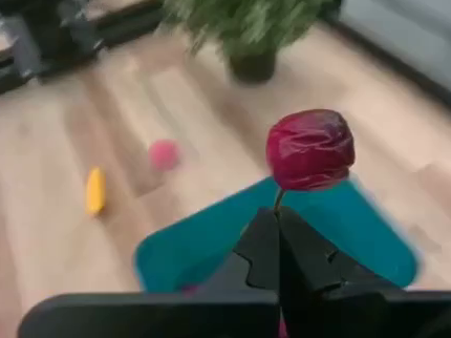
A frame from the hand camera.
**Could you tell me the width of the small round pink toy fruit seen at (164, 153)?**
Just about 3.4 cm.

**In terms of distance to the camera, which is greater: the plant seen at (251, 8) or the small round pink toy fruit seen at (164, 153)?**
My answer is the small round pink toy fruit.

